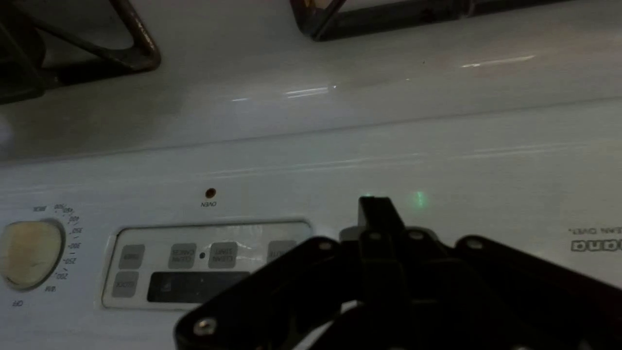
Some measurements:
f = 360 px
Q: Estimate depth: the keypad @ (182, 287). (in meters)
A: 0.223
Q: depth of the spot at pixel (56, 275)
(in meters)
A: 0.248
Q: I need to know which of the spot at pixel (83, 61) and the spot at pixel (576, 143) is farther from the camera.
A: spot at pixel (83, 61)
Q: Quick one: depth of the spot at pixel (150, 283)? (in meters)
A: 0.230
